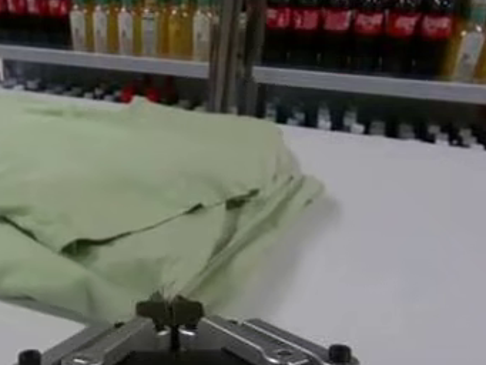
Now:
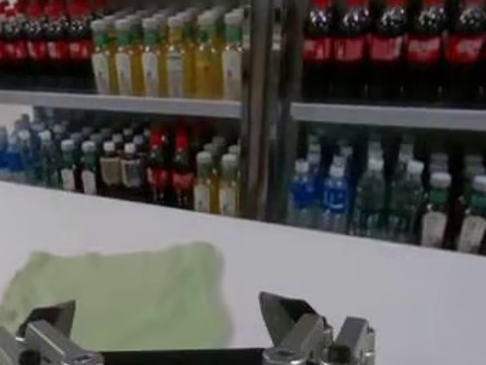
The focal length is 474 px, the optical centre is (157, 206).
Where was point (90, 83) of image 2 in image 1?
[66, 39]
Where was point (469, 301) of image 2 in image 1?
[392, 161]
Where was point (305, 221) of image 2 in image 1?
hidden
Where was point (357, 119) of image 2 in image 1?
[310, 83]
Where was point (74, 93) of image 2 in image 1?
[50, 48]
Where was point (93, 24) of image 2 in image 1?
out of view
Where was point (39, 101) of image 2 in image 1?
[13, 55]
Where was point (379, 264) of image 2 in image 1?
[328, 142]
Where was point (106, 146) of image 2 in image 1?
hidden
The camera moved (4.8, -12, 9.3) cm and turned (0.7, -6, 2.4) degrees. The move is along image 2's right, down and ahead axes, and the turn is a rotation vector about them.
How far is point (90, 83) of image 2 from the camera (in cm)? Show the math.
In image 1: (66, 39)
Lens distortion: small
Without the rotation = (66, 39) rotated by (-0.7, 6, -2.4) degrees = (110, 51)
Parallax in y = 51 - 83 = -32 px
Pixels from centre = 51 - 206 = -155 px
Depth = (focal length × move down - pixels from centre × move ahead) / parallax = (474 × (-12) - (-155) × 9.3) / (-32) = (-5688 - (-1441.5)) / (-32) = -4246.5 / (-32) = 132.7 cm
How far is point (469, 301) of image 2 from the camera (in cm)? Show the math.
In image 1: (392, 161)
Lens distortion: small
Without the rotation = (392, 161) rotated by (-0.7, 6, -2.4) degrees = (455, 153)
Parallax in y = 153 - 301 = -148 px
Pixels from centre = 153 - 206 = -53 px
Depth = (focal length × move down - pixels from centre × move ahead) / parallax = (474 × (-12) - (-53) × 9.3) / (-148) = (-5688 - (-492.9)) / (-148) = -5195.1 / (-148) = 35.1 cm
